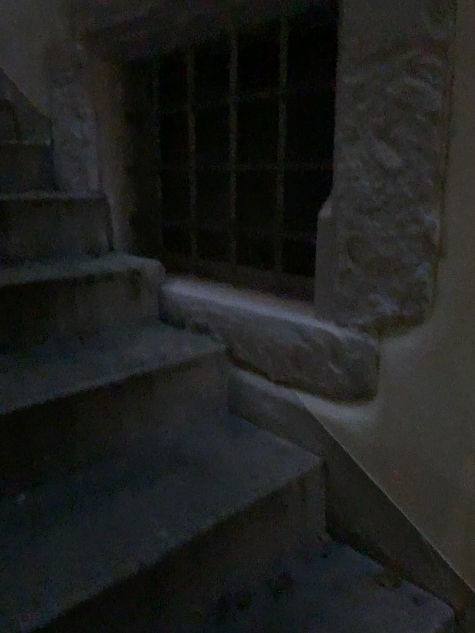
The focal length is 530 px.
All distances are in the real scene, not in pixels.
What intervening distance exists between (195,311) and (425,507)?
29.0 inches

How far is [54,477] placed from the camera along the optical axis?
3.46 feet

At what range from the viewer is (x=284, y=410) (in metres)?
1.24

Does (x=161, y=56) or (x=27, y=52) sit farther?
(x=27, y=52)

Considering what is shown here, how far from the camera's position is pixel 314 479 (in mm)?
1175

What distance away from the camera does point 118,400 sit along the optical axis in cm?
117

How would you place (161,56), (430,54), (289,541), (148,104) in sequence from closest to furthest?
(430,54), (289,541), (161,56), (148,104)

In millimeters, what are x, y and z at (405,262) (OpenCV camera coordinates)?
(304, -85, 957)

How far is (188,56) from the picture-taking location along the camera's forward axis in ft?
5.09

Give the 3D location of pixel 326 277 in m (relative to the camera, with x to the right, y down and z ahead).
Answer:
(0.19, -0.07, 1.13)

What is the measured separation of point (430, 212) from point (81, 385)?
753 millimetres

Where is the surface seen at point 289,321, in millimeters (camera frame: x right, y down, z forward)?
(118, 27, 1186)

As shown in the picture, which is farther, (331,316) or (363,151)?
(331,316)

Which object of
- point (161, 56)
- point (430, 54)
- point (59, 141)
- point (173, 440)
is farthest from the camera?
point (59, 141)

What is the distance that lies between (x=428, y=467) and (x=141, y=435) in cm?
62

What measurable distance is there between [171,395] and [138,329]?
25cm

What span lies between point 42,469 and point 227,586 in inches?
16.6

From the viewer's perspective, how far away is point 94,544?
0.88 m

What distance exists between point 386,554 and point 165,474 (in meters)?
0.47

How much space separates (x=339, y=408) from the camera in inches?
44.4

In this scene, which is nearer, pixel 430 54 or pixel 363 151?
pixel 430 54

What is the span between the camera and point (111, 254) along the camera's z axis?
5.06ft

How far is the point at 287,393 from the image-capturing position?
123 centimetres
